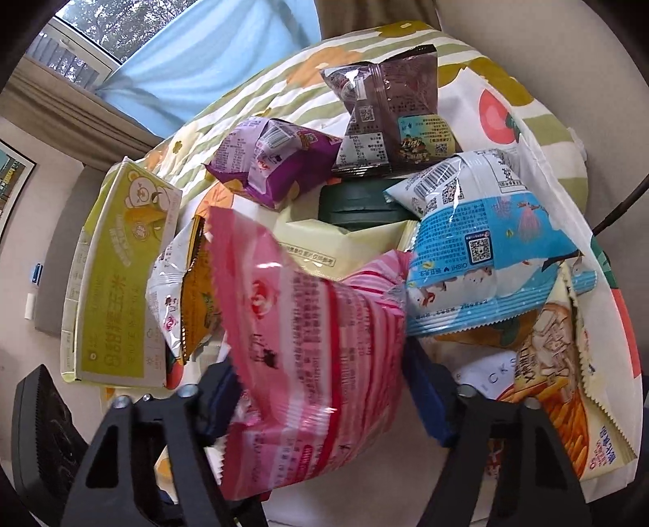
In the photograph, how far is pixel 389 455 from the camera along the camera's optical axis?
0.134m

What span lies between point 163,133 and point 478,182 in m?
1.745

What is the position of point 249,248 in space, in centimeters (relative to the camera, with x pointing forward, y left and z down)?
(7.3, 2.3, -0.9)

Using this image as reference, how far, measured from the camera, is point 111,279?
0.197 metres

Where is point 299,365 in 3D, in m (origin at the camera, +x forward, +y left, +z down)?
(0.073, 0.008, 0.027)

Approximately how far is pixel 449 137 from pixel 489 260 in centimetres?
12.2

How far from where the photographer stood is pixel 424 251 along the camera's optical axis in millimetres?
104

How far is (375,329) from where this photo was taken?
8.6cm

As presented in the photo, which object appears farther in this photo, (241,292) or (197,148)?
(197,148)

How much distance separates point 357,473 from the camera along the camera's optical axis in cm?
13.7

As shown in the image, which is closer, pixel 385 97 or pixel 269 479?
pixel 269 479

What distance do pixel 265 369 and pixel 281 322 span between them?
1.6 centimetres

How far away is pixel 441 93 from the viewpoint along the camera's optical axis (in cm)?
19.8

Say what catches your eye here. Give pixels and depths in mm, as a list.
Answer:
- blue packet [483, 243]: 89 mm
- yellow-green box [118, 276]: 206 mm
- purple packet [268, 158]: 172 mm
- dark brown packet [390, 122]: 153 mm
- pink striped packet [321, 349]: 75 mm

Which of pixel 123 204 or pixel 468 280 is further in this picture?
pixel 123 204

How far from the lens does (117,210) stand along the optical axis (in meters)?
0.214

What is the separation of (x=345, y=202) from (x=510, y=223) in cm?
14.0

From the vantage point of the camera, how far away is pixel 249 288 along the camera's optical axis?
0.071 meters
